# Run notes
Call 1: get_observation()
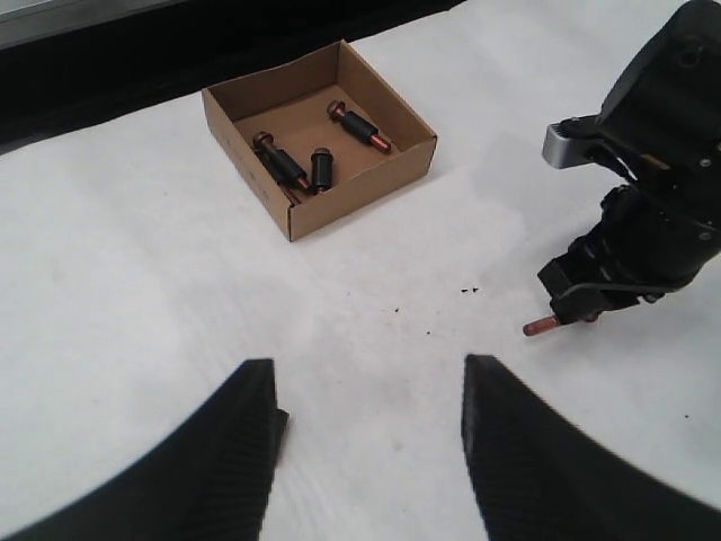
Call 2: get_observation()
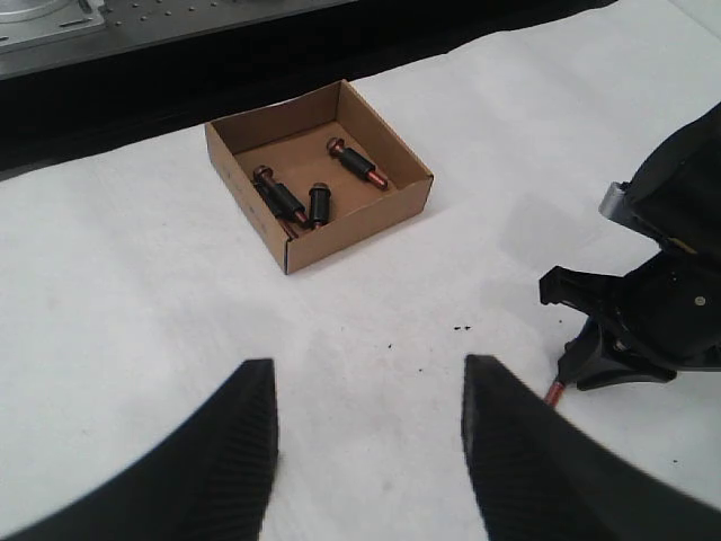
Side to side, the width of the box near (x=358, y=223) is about 6.1 in.
